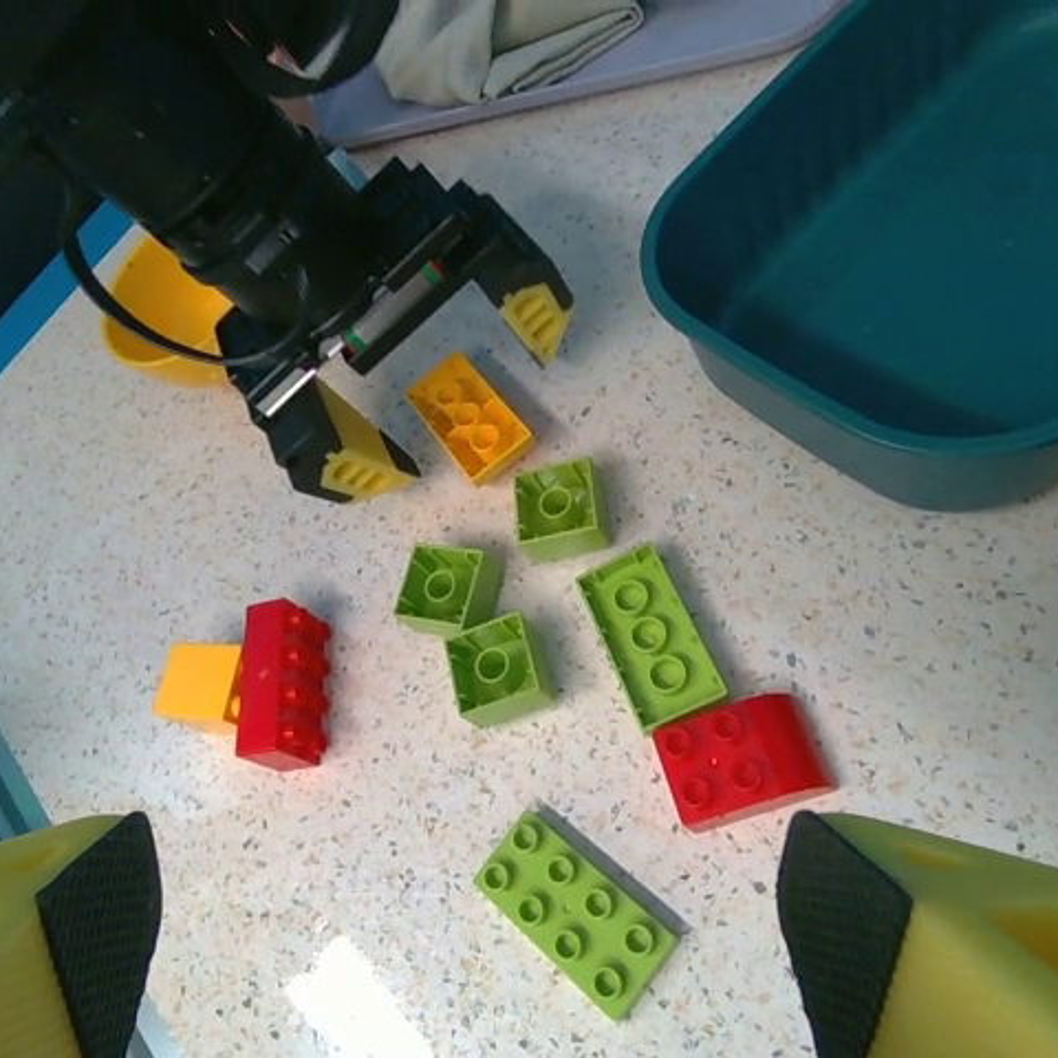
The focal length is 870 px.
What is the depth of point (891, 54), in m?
0.33
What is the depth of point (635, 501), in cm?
34.1
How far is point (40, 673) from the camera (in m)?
0.44
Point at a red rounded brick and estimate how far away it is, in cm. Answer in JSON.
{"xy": [741, 761], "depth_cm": 26.5}
